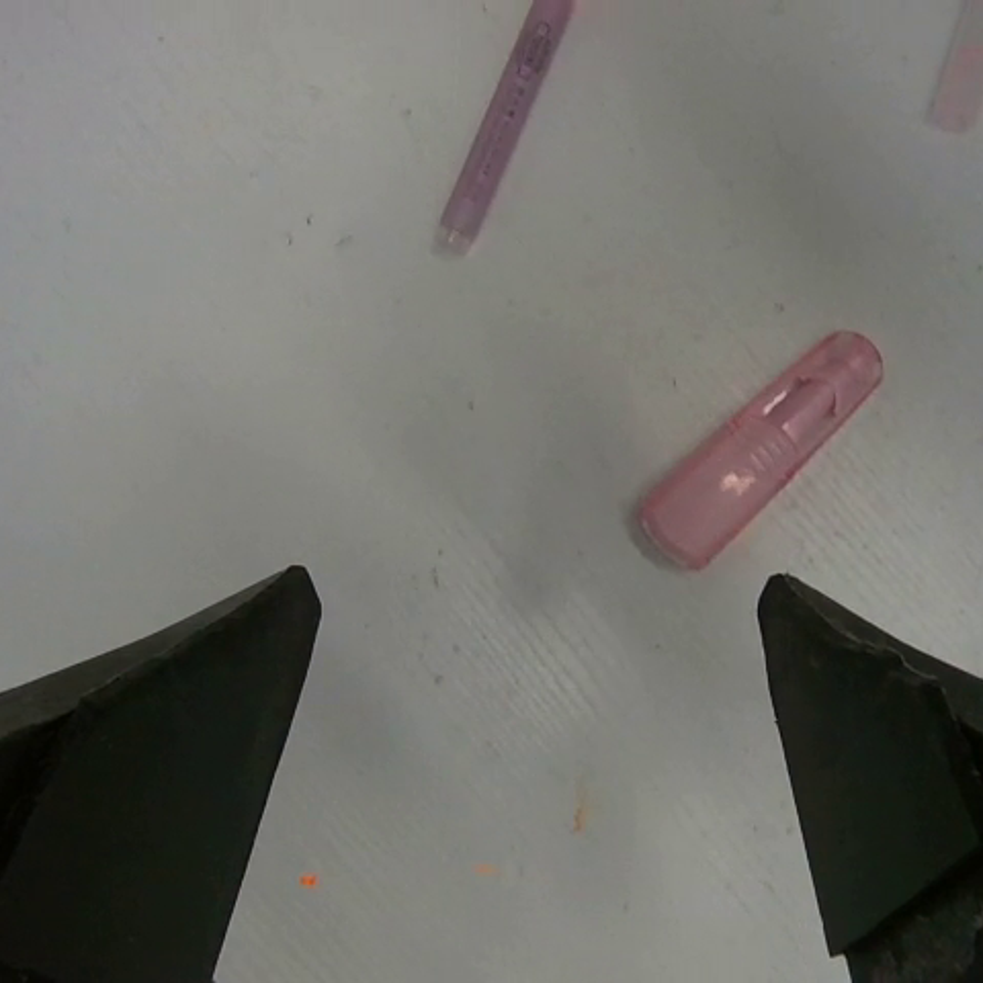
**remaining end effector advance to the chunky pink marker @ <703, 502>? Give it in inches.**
2.7 in.

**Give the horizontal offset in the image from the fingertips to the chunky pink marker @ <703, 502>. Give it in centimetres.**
4.5 cm right.

